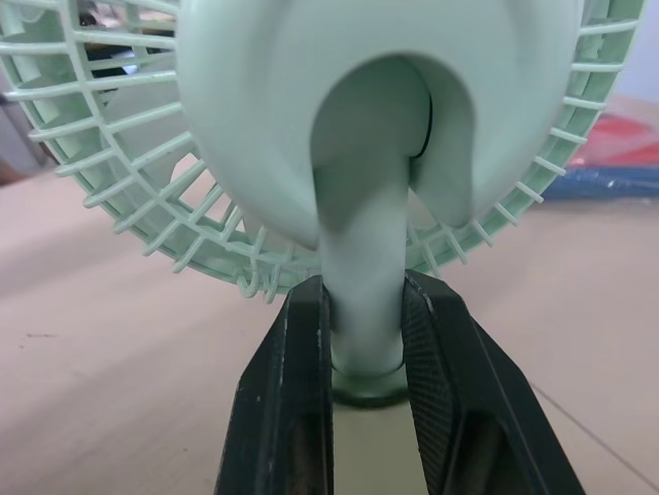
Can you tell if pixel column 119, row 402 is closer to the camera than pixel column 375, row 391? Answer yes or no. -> No.
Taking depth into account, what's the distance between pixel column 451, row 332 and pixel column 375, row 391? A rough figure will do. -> approx 36 mm
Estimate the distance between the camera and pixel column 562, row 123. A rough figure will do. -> About 95 mm from the camera.
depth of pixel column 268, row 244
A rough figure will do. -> Its depth is about 98 mm.
